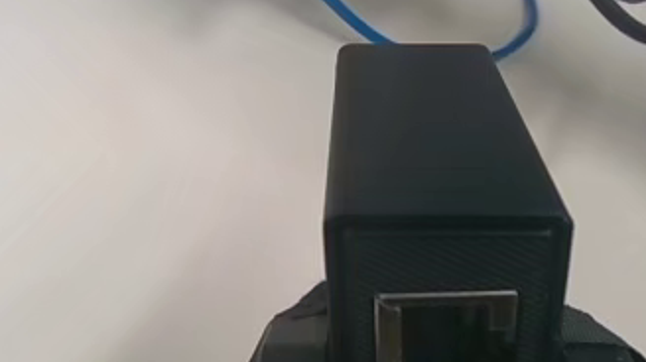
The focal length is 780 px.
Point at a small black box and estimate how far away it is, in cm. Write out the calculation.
Location: (448, 231)
Endpoints: (331, 350), (552, 350)
Size in pixels = 552 - 331 = 221 px
Actual size ≈ 2.0 cm
Distance = focal length · actual size / size in pixels = 780 · 2.0 / 221 = 7.1 cm
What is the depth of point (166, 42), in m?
0.269
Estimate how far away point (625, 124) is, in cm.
33.8
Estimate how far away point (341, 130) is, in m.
0.081
